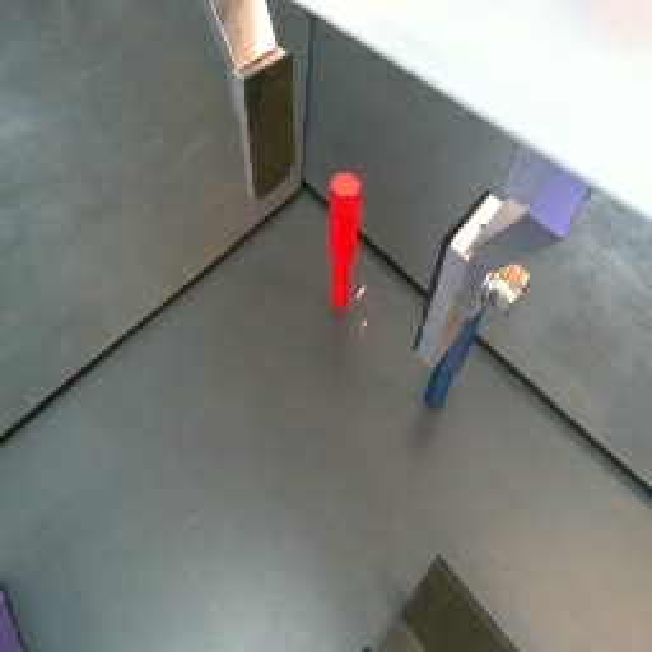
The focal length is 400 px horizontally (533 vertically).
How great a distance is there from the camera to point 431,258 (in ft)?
1.198

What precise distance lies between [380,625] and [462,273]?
0.694 feet

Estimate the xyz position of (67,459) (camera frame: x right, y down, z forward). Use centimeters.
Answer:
(-19.2, 7.5, 30.2)

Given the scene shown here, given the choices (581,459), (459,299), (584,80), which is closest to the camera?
(584,80)

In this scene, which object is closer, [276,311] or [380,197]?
[276,311]

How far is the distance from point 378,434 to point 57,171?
0.299 m

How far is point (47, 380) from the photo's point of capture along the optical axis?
0.316m

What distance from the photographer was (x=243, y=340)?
0.353 metres

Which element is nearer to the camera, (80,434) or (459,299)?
(459,299)

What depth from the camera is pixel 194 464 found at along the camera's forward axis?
300mm

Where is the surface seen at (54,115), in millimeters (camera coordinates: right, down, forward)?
(-208, -127, 312)

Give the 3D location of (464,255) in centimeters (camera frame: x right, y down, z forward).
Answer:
(3.8, -1.4, 10.4)

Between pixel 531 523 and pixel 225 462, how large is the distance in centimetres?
22.4

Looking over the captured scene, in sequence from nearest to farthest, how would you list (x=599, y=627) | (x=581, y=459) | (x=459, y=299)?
(x=459, y=299), (x=599, y=627), (x=581, y=459)

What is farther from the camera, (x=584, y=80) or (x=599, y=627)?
(x=599, y=627)

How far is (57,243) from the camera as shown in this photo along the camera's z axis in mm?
317

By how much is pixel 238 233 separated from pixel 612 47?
0.363 meters

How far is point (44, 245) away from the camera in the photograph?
1.024ft

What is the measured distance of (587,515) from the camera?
0.927 ft

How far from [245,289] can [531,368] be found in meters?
0.253

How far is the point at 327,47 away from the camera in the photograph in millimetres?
424

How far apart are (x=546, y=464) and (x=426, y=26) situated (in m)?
0.297

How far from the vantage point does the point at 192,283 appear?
382mm
